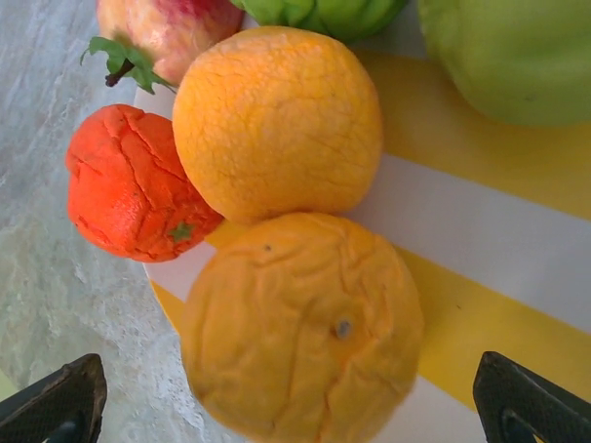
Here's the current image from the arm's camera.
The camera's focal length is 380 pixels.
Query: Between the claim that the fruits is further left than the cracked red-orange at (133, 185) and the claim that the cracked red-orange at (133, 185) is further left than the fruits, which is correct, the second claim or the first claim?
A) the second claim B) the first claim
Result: A) the second claim
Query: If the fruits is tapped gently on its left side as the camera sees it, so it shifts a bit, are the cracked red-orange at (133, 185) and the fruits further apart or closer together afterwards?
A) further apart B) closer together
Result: A) further apart
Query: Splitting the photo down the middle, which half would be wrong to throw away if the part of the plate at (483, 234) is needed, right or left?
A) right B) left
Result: A) right
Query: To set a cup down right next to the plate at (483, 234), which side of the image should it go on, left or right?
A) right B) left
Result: A) right
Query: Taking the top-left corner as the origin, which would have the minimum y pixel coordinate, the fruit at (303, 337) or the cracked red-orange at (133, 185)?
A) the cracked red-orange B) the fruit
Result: A) the cracked red-orange
